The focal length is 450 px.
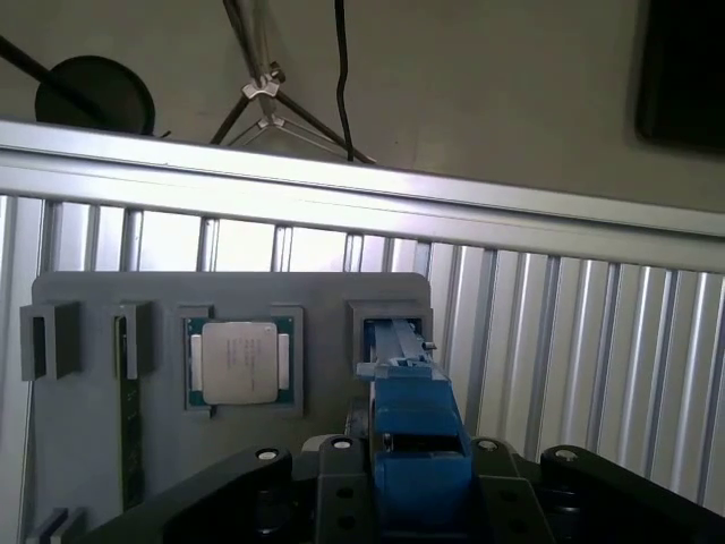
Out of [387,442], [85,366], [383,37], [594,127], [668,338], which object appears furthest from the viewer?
[594,127]

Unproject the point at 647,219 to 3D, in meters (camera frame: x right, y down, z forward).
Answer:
(0.178, -0.037, 0.277)

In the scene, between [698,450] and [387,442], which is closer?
[387,442]

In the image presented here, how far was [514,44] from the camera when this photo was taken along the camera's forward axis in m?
1.108

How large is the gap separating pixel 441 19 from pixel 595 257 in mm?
1014

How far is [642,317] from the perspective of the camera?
0.280 m

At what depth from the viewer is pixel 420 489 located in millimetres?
103

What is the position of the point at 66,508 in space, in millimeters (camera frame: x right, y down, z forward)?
(-151, 118, 227)

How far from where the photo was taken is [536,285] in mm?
269

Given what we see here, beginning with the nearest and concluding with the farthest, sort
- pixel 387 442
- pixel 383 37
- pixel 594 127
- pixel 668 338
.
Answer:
pixel 387 442
pixel 668 338
pixel 383 37
pixel 594 127

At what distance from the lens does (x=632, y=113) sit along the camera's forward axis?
1.152 meters

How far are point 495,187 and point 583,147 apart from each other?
1038 millimetres

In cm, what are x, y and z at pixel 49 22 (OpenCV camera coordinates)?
(-67.5, -55.3, 95.8)

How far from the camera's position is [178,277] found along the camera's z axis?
230 millimetres

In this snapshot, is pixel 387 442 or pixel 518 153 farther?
pixel 518 153

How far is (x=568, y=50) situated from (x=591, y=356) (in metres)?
1.125

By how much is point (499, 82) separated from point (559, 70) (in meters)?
0.166

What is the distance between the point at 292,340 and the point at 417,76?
1002 mm

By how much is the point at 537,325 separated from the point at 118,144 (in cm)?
25.6

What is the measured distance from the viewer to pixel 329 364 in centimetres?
23.9

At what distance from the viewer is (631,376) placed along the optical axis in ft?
0.915

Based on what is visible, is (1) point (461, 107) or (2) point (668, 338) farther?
(1) point (461, 107)

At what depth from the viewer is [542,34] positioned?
1.118 m
